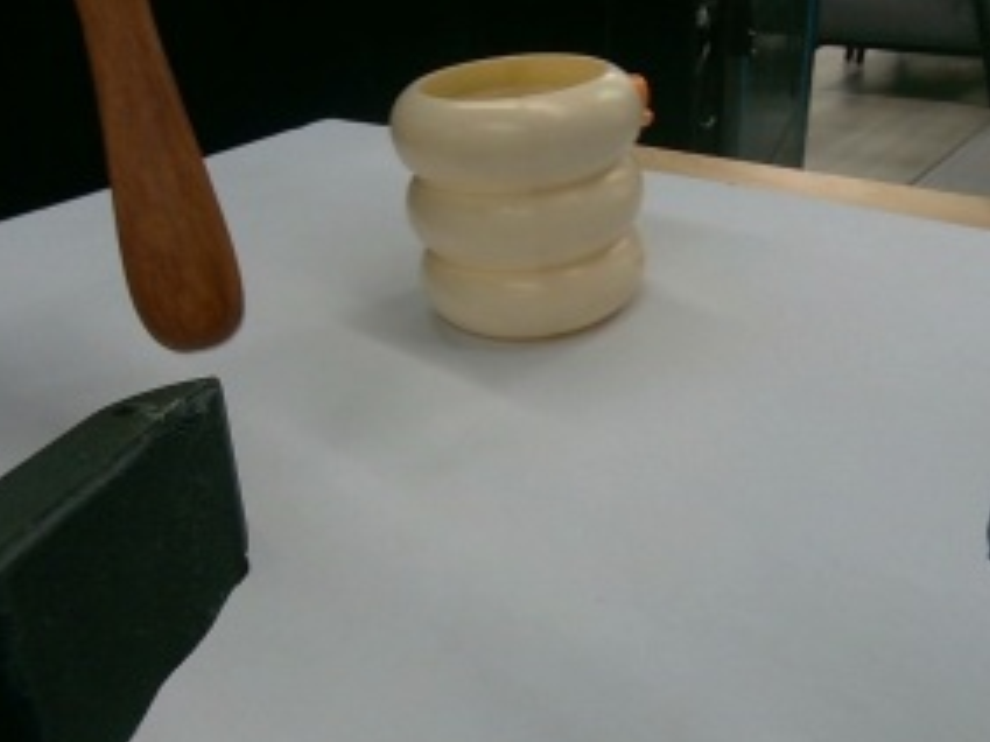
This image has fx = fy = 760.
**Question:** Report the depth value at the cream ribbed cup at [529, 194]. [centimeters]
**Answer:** about 29.3 cm

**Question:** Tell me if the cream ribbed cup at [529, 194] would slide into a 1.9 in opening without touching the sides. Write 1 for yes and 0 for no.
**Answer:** 0

